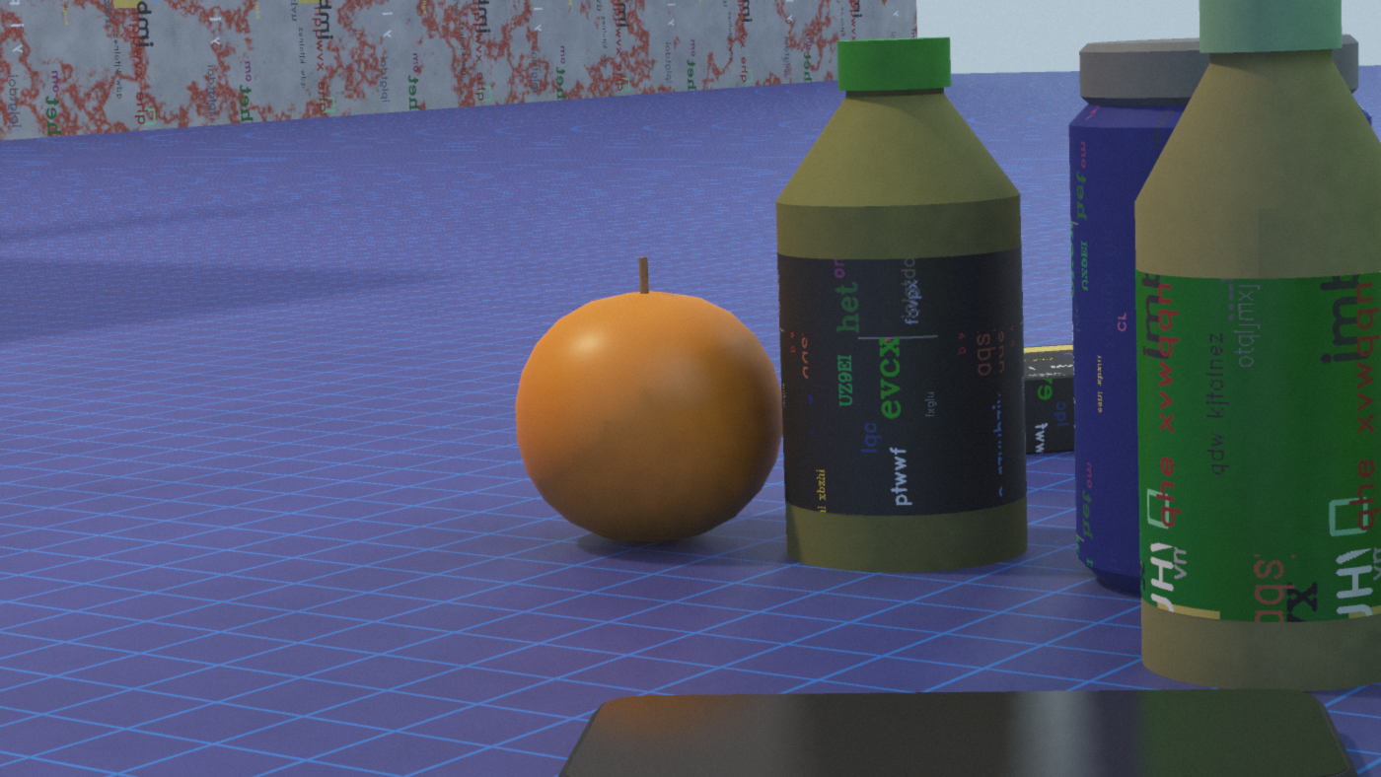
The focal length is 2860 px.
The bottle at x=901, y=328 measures 6 centimeters across.
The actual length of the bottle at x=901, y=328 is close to 14 centimeters.
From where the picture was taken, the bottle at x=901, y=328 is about 74 centimeters away.
